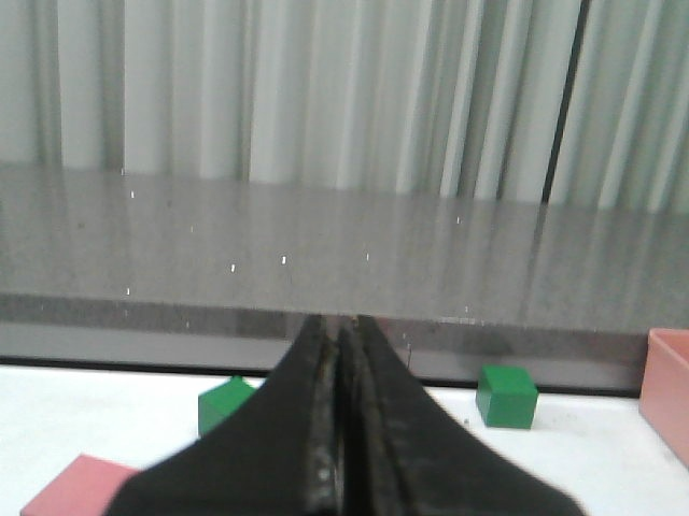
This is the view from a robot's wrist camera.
A box must be placed so both the green cube located at x=506, y=395 and the pink cube located at x=663, y=403 are to its right in the image. Which one should it sit just beside, the pink cube located at x=663, y=403 or the green cube located at x=506, y=395? the green cube
Which half of the photo, right or left, would you crop off to keep the green cube located at x=506, y=395? left
